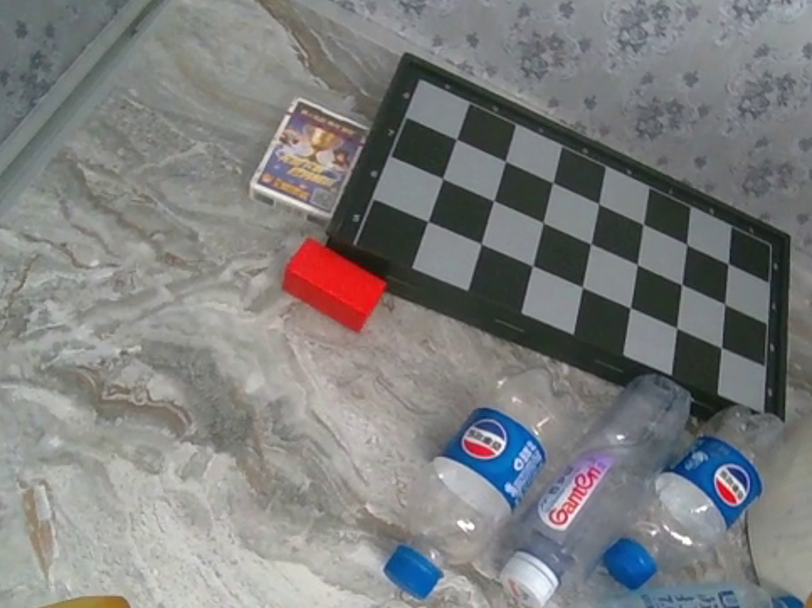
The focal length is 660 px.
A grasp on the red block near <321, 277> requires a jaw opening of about 0.037 m.
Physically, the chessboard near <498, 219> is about 0.353 m in length.
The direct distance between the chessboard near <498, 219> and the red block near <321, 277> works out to 0.135 m.
